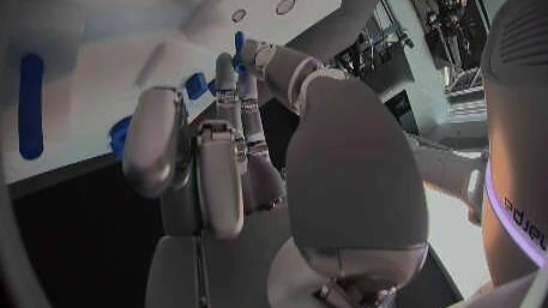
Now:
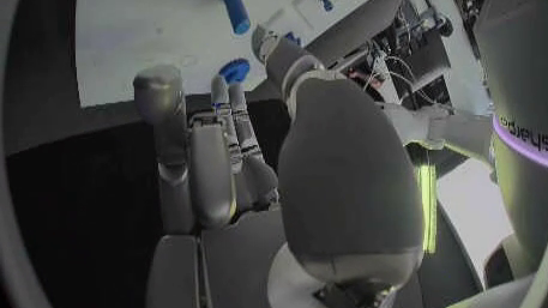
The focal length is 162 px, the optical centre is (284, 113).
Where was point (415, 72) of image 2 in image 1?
[377, 89]
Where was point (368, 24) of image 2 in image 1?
[327, 45]
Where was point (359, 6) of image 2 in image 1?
[312, 25]
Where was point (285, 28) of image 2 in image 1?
[187, 69]
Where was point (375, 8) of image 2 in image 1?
[337, 27]
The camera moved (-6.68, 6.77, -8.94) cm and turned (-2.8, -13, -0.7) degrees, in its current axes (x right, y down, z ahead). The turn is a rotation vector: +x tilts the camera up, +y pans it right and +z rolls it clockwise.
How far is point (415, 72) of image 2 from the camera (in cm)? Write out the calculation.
Match in image 1: (377, 89)
Lens distortion: too large to triangulate
Estimated depth ≈ 114.2 cm
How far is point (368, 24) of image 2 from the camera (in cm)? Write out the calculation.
Match in image 1: (327, 45)
Lens distortion: too large to triangulate
Estimated depth ≈ 45.0 cm
